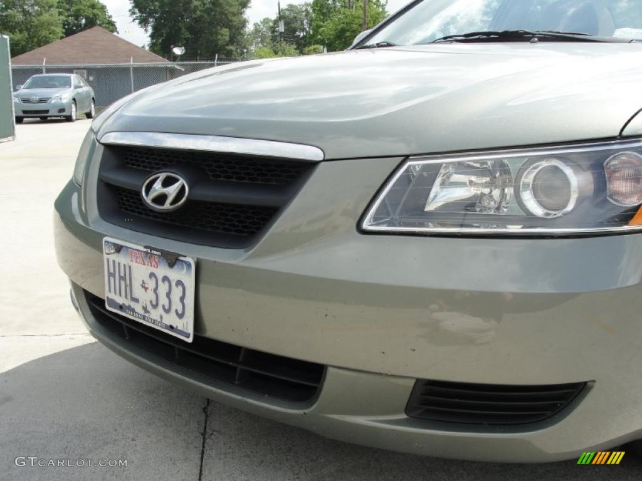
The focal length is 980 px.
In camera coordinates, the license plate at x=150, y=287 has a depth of 2.1 m.
